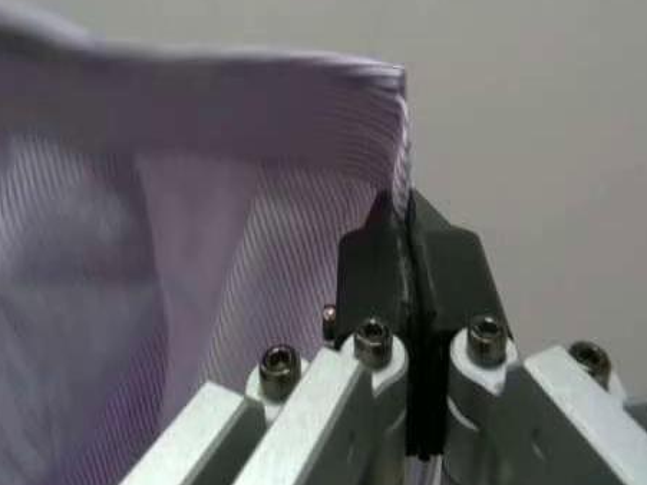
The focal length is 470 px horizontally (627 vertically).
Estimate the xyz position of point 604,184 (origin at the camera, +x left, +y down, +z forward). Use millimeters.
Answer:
(-374, -58, 590)

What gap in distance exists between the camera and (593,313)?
57.2 cm

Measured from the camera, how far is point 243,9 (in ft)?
2.700

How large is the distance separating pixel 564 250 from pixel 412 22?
1.117ft

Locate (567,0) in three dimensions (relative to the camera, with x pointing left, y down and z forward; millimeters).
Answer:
(-347, -257, 628)

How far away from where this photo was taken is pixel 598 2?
2.012 feet

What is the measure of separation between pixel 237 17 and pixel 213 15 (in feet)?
0.170

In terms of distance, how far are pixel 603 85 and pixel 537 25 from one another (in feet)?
0.366

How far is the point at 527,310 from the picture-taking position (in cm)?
59.0

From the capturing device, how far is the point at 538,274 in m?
0.599

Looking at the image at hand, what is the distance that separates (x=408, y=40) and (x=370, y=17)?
71 mm

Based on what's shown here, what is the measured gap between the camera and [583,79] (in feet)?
2.006

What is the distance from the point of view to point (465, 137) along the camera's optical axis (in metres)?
0.664

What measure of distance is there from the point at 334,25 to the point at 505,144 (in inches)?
12.27

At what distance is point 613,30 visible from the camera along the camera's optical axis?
603mm

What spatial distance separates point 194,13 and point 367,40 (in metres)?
0.339

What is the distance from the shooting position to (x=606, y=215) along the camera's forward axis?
1.918 ft

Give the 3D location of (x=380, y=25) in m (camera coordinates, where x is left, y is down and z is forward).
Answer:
(-0.092, -0.259, 0.728)
